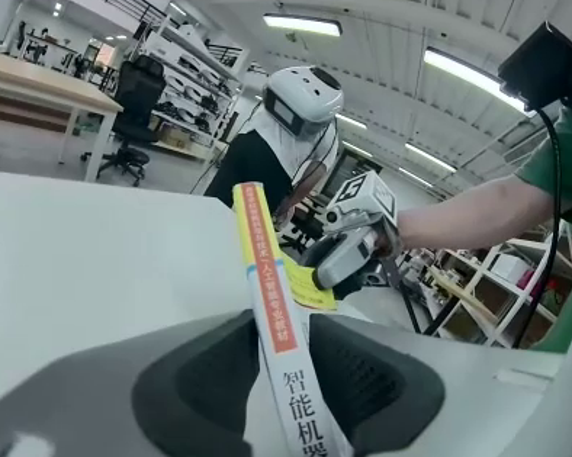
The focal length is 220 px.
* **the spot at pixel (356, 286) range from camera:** 311 millimetres
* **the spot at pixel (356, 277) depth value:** 309 millimetres
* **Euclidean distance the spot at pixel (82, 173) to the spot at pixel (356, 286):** 2286 millimetres
